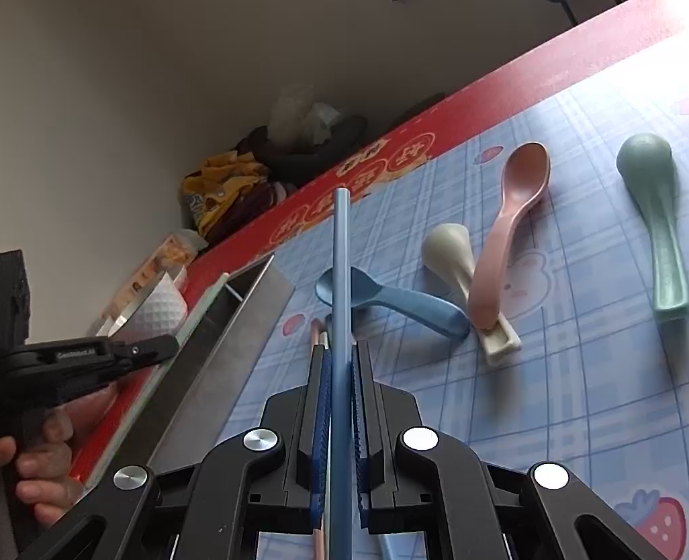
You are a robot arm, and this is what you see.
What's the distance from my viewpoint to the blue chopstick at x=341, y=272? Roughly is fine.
14 centimeters.

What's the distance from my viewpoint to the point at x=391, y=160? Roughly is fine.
50 centimeters.

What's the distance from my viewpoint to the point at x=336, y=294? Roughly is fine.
14 centimeters.

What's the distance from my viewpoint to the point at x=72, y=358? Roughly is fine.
21 centimeters.

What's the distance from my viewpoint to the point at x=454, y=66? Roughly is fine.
110 centimeters.

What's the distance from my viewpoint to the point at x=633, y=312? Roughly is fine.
14 centimeters.

